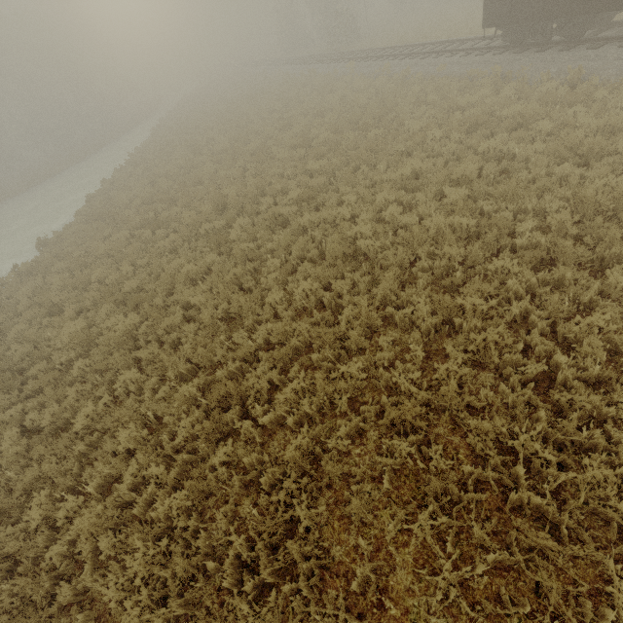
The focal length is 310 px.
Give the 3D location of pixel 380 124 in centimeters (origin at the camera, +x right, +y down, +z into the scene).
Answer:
(296, -809, 1345)

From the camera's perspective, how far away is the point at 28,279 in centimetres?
1405

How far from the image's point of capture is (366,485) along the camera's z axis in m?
4.26

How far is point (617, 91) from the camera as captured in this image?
8945 millimetres

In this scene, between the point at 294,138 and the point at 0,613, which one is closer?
the point at 0,613

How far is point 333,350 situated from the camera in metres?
6.33

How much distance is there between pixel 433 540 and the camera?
391cm

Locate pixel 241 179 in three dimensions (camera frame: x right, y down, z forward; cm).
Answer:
(-322, -610, 1441)

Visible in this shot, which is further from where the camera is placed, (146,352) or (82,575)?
(146,352)

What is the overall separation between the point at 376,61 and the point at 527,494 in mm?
25557

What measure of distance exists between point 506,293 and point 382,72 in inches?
772

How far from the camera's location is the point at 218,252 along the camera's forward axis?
34.2 feet

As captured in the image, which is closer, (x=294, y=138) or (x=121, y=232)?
(x=121, y=232)

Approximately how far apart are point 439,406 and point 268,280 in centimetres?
515

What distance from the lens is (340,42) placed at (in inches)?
1220

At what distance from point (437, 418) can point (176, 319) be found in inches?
256

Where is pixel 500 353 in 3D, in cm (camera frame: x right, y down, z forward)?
(307, 69, 506)

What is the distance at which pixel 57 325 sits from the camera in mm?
10297

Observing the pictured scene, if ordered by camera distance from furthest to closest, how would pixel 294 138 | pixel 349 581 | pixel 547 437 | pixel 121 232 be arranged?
1. pixel 294 138
2. pixel 121 232
3. pixel 547 437
4. pixel 349 581

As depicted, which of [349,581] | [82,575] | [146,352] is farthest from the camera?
[146,352]

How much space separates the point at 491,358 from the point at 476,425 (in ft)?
4.01

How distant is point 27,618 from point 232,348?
200 inches

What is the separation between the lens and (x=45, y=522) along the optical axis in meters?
5.63
